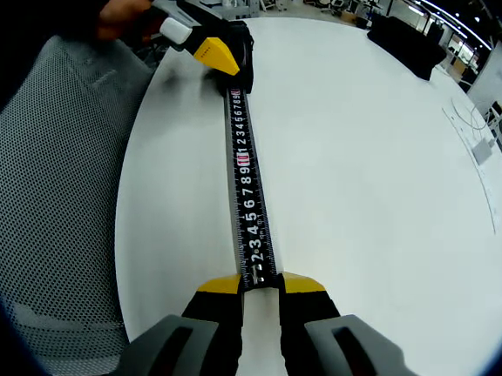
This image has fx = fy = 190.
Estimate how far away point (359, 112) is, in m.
0.189
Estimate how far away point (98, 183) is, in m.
0.157
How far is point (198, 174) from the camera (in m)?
0.159
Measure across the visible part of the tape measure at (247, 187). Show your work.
Physical size ~ 2.3 cm
Opposite edges: (231, 190), (261, 185)
Size in the image = sqrt((261 - 231)**2 + (190 - 185)**2) = 30 px
